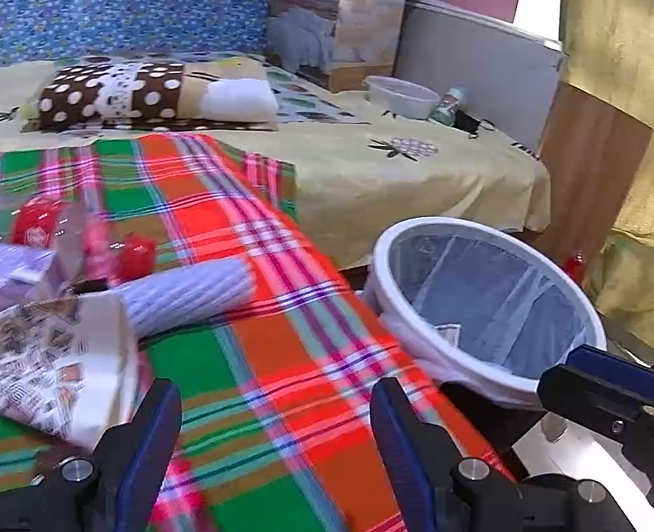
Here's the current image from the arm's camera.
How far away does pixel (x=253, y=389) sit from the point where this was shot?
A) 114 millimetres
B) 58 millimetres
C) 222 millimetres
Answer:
C
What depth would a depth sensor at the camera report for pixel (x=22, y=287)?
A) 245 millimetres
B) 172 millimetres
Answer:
B
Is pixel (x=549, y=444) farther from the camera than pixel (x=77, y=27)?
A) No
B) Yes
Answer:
A
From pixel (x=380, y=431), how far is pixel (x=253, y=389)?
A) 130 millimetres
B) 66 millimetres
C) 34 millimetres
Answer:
A
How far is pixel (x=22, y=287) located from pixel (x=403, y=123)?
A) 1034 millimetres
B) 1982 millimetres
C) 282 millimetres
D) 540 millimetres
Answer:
A
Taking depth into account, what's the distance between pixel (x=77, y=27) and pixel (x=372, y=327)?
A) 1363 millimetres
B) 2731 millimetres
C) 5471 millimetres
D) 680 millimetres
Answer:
A
